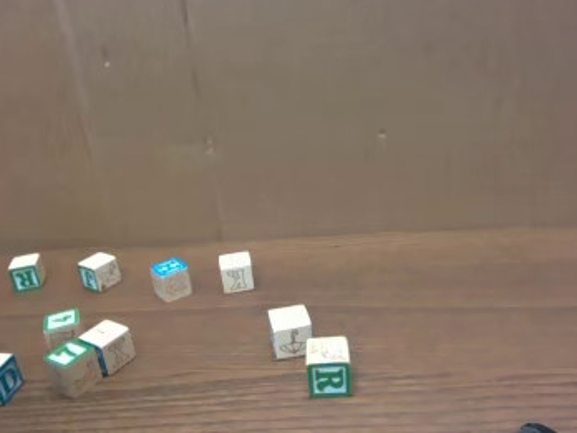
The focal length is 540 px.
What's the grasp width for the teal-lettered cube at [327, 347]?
about 3.0 centimetres

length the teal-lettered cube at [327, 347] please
about 4.2 centimetres

